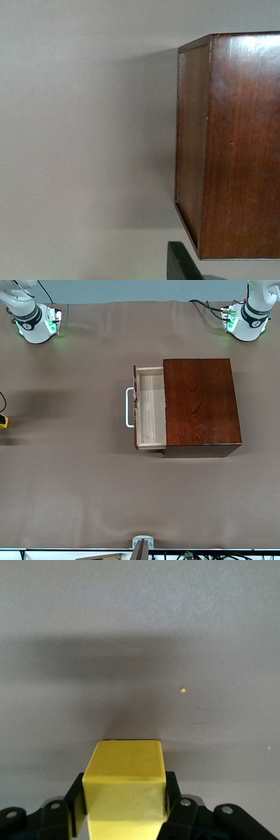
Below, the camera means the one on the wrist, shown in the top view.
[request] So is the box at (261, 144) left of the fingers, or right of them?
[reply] right
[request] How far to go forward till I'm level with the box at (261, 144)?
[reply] approx. 0.25 metres
